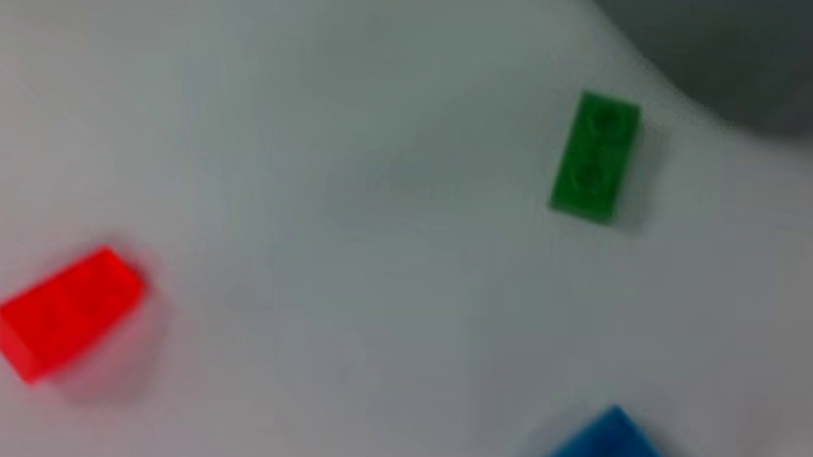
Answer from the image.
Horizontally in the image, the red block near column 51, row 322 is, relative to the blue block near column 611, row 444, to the left.
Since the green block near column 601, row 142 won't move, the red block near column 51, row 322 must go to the right in the image to meet it.
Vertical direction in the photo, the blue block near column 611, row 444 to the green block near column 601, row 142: up.
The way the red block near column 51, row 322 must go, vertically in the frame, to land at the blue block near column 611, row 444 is down.
